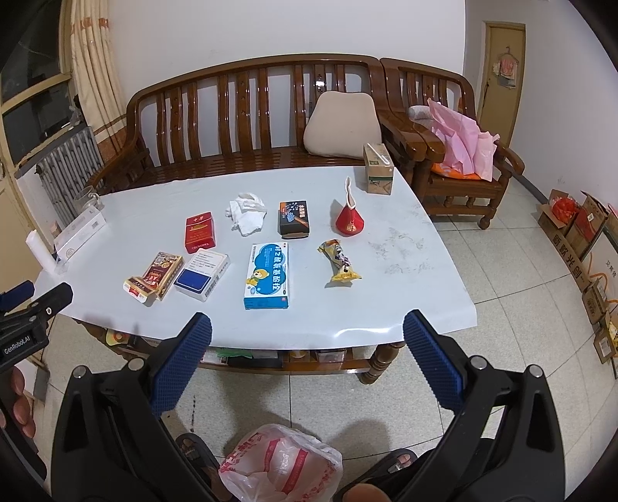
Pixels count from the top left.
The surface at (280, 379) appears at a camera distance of 0.707 m.
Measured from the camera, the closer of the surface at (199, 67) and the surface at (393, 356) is the surface at (393, 356).
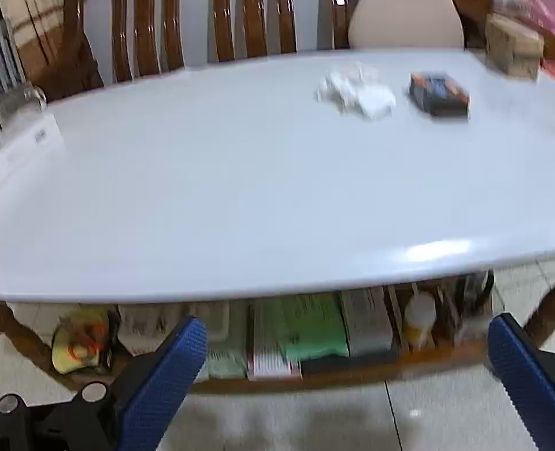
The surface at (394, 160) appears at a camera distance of 0.311 m.
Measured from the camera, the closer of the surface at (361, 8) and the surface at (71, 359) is the surface at (71, 359).
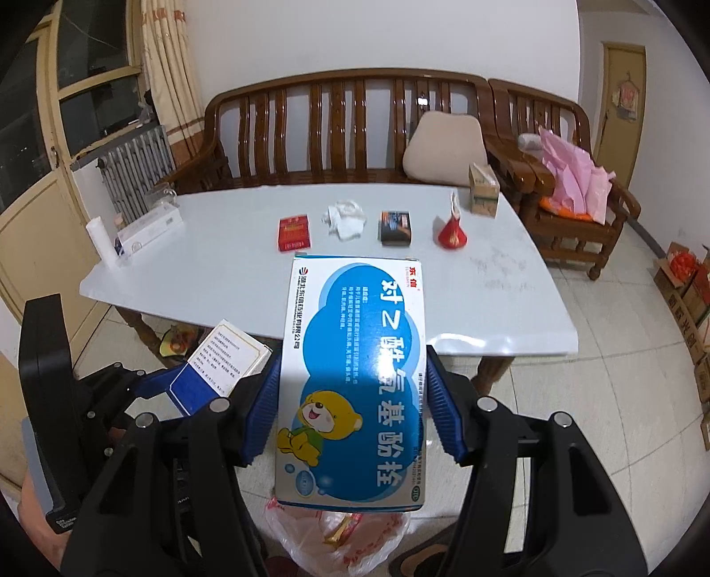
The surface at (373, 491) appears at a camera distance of 0.082 m.
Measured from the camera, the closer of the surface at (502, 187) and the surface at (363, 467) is the surface at (363, 467).
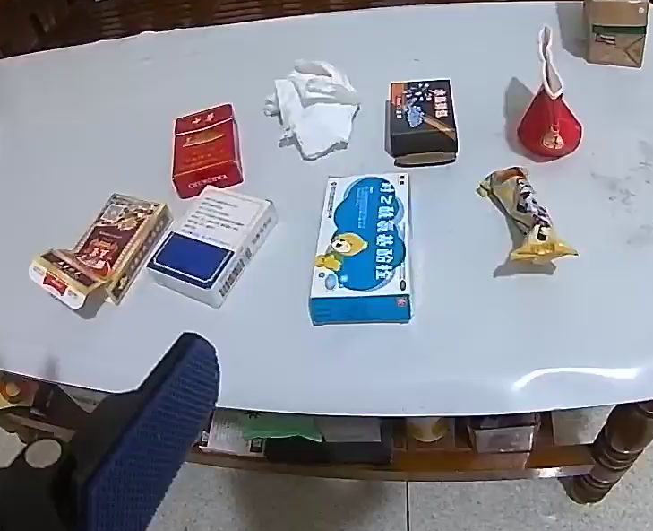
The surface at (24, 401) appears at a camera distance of 0.689 m.
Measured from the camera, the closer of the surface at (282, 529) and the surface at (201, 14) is the surface at (282, 529).
